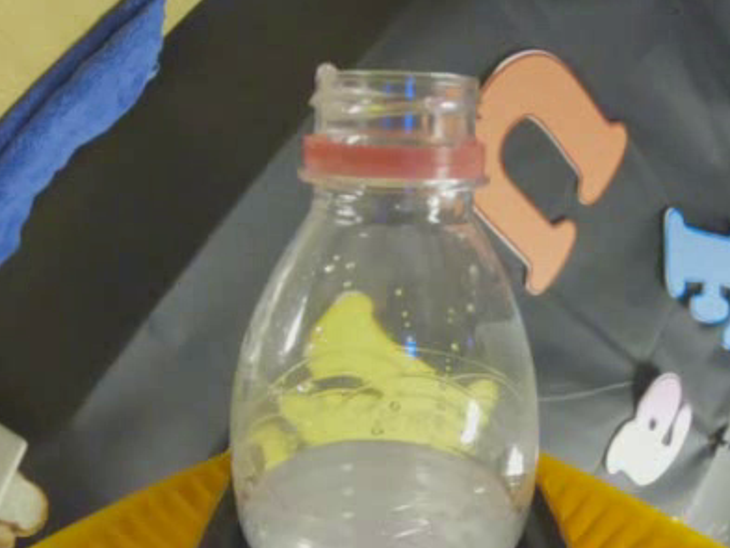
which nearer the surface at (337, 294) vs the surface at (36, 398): The surface at (337, 294).
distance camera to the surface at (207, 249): 64cm.
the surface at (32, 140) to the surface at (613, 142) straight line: 69cm.
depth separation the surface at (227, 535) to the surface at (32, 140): 27cm.
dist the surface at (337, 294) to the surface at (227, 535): 6cm.
